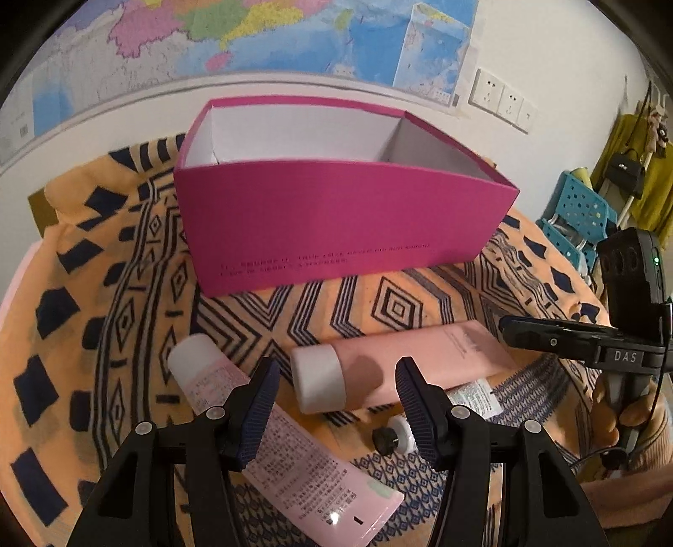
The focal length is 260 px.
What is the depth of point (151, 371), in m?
0.133
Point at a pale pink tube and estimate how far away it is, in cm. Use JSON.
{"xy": [340, 375], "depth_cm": 13.1}
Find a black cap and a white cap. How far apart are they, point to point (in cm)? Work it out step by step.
Black cap: pixel (384, 437), depth ≈ 12.6 cm
White cap: pixel (319, 382), depth ≈ 12.7 cm
Offset in the image plane ≈ 4.8 cm
Depth offset = 12.7 - 12.6 = 0.1 cm
Total distance = √(offset in the image plane² + depth offset²) = √(4.8² + 0.1²) = 4.8 cm
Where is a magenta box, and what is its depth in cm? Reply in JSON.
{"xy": [290, 190], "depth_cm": 13.6}
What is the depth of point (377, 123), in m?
0.331
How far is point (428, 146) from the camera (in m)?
0.302
